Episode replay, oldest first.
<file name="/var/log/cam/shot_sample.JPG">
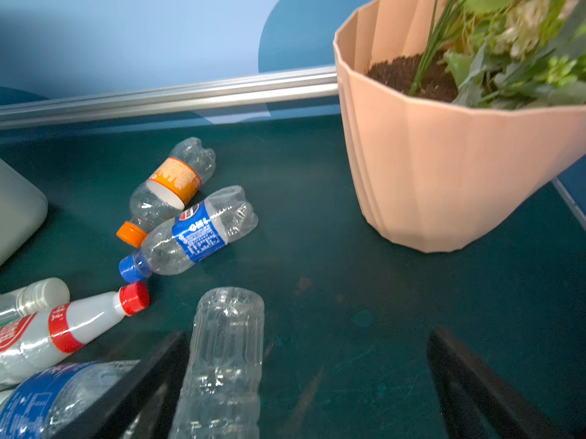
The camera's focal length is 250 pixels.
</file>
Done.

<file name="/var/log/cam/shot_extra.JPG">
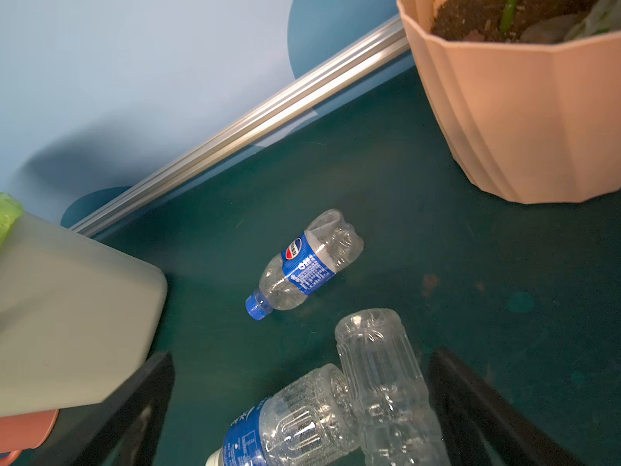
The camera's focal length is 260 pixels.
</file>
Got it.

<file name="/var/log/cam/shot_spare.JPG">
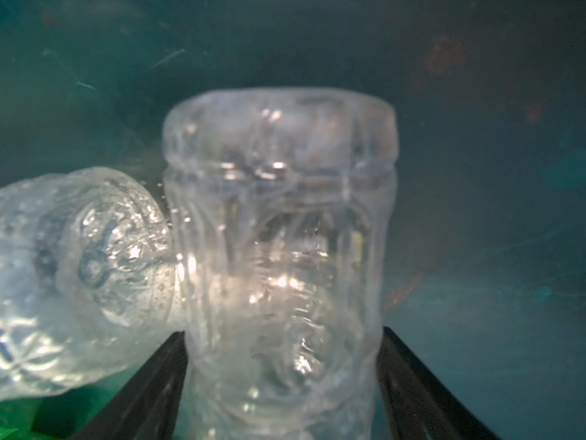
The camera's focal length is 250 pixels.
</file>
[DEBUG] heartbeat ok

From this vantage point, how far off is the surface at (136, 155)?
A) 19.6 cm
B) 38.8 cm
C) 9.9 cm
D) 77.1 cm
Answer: C)
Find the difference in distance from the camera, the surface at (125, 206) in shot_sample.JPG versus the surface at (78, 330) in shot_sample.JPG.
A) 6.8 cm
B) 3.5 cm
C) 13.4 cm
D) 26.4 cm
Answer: C)
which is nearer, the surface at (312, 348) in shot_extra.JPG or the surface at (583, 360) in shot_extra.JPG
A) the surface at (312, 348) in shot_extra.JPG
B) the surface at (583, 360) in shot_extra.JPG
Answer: B)
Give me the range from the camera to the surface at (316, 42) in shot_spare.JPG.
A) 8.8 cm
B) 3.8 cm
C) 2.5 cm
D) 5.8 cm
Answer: A)
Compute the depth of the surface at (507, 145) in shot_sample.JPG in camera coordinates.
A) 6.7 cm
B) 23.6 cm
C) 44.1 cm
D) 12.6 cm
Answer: D)
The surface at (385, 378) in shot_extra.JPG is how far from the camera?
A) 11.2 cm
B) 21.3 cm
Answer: B)
